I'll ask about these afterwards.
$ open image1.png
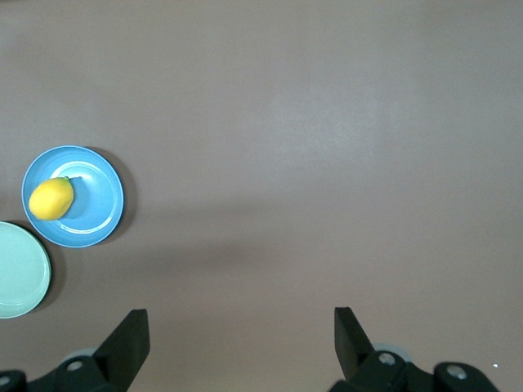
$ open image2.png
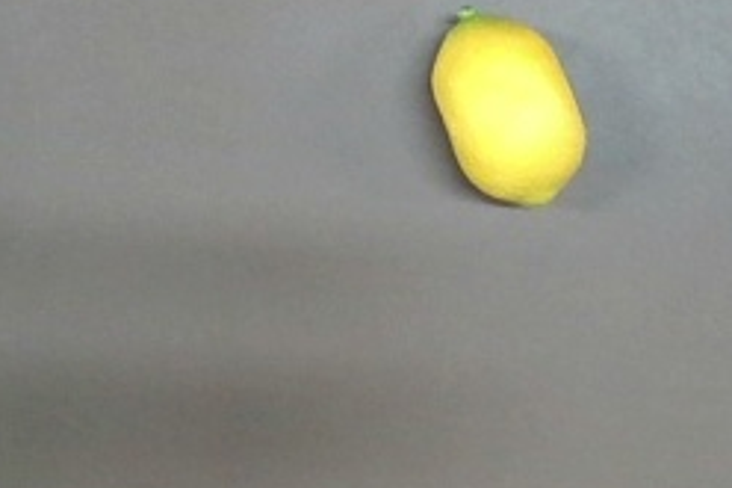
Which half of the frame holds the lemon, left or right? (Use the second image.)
Right.
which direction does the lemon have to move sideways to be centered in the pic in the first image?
Right.
